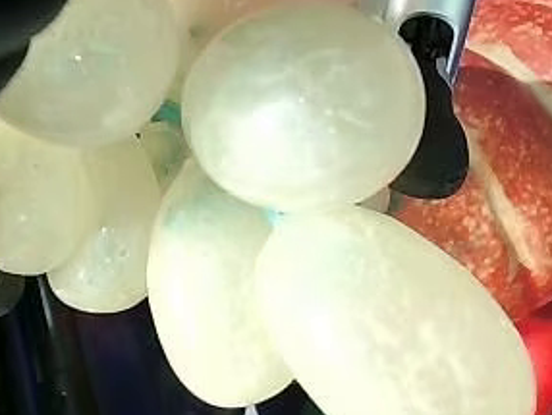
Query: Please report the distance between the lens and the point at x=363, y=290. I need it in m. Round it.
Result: approx. 0.08 m
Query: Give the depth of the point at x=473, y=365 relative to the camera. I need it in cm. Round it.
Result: approx. 8 cm
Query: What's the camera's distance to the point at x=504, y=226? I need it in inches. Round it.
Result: approx. 8 in
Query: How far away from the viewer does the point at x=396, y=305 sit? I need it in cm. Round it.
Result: approx. 8 cm
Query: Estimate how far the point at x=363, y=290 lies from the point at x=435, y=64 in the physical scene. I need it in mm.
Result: approx. 56 mm
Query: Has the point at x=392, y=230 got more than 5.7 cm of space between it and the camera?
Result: yes
